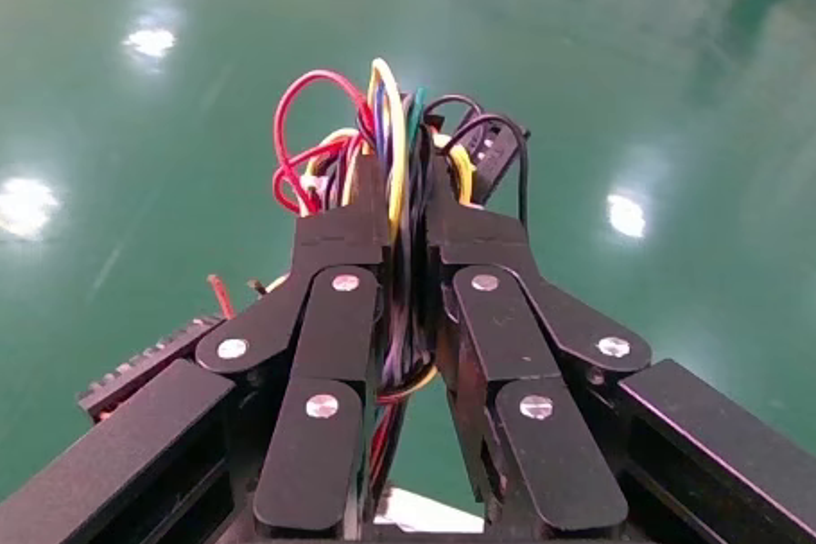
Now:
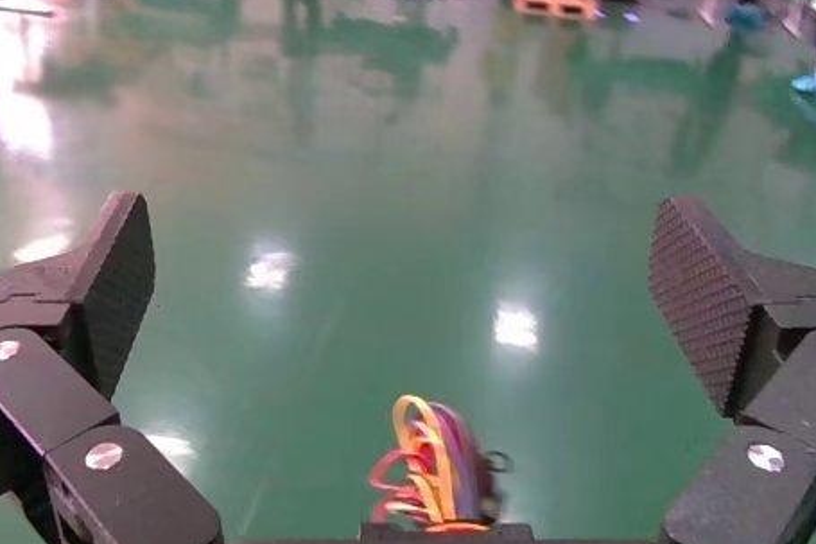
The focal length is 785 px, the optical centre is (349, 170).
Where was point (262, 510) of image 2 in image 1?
[124, 259]
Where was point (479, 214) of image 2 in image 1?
[380, 5]
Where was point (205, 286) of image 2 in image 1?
[81, 34]
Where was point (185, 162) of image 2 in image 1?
out of view
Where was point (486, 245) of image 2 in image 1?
[382, 37]
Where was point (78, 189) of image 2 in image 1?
out of view
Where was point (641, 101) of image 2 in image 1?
out of view
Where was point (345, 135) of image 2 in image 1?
out of view
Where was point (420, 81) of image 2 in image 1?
out of view
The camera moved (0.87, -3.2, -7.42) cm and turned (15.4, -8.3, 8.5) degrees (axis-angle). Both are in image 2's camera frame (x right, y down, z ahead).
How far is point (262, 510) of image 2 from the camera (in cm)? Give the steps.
In image 1: (124, 259)
Lens distortion: small
With the camera's turn undone = (124, 259) rotated by (-15.4, 8.3, -8.5) degrees = (263, 505)
Parallax in y = 505 - 510 = -5 px, too small to triangulate
Depth ≈ 157.6 cm
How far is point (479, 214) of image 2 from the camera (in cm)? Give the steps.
In image 1: (380, 5)
Lens distortion: small
With the camera's turn undone = (380, 5) rotated by (-15.4, 8.3, -8.5) degrees = (485, 206)
Parallax in y = 206 - 214 = -8 px, too small to triangulate
Depth ≈ 280.3 cm
